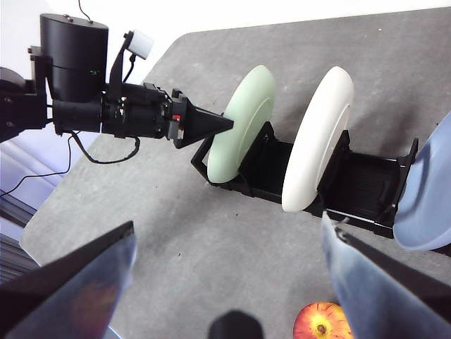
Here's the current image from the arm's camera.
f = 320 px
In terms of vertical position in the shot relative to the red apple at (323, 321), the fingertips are further up.
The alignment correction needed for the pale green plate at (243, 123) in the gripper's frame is 18 millimeters to the right and 28 millimeters down.
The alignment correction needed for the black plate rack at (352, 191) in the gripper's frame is 181 millimeters to the right and 130 millimeters down.
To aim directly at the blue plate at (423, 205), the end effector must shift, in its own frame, down.
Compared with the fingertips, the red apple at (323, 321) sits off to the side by 101 millimeters to the right.
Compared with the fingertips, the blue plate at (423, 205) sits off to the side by 243 millimeters to the right.
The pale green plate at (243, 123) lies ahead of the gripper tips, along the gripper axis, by 311 millimeters.
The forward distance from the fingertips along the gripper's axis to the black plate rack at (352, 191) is 313 millimeters.
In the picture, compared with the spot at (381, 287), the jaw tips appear higher.
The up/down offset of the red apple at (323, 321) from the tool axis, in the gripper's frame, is 211 millimeters down.
